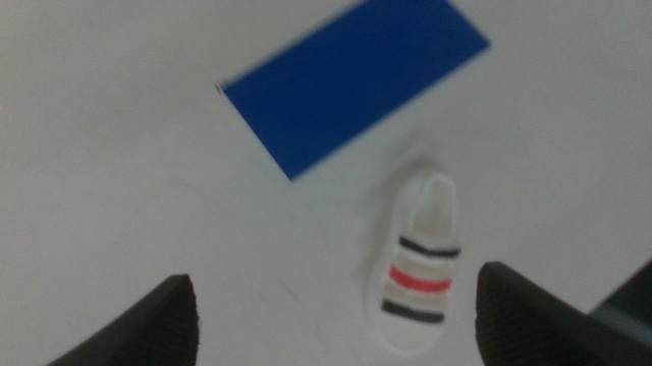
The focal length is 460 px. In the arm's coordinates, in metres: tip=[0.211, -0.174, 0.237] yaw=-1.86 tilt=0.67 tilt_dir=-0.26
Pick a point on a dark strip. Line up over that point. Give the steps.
Dark strip: at (424, 316)
Spot straight below the gripper: (345, 310)
Gap right in the picture ≈ 0.050 m
Gap up in the picture ≈ -0.005 m
Picture right, in the arm's axes = (cos(yaw), sin(yaw)) = (cos(-1.86), sin(-1.86)) = (-0.285, -0.958)
Picture up, in the arm's axes = (-sin(yaw), cos(yaw)) = (0.958, -0.285)
Move = gap right * picture right + gap up * picture up = 0.050 * (-0.285, -0.958) + (-0.005) * (0.958, -0.285) = (-0.019, -0.046) m
Goal = tip + move = (0.211, -0.174) + (-0.019, -0.046) = (0.192, -0.220) m
Distance to move = sqrt((-0.019)^2 + (-0.046)^2) = 0.050 m
Lined up already (within 0.02 m)? 0.050 >= 0.02, so no
